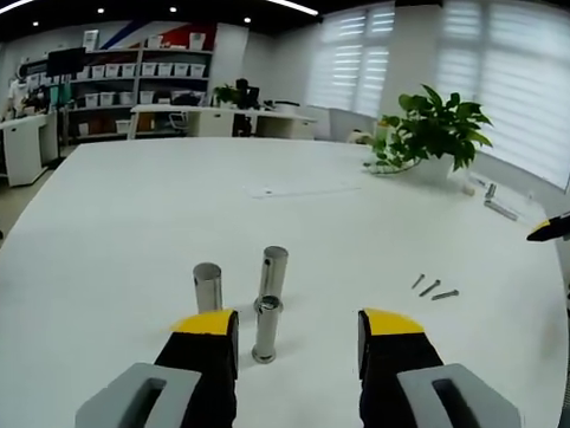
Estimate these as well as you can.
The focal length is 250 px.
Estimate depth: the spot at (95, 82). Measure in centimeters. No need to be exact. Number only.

314

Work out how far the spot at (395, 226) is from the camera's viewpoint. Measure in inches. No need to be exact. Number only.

17

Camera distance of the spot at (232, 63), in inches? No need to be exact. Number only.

171

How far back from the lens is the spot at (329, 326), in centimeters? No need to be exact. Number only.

21

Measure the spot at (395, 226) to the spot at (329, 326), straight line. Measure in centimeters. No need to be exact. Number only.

28

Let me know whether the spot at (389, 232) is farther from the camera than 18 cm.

Yes.

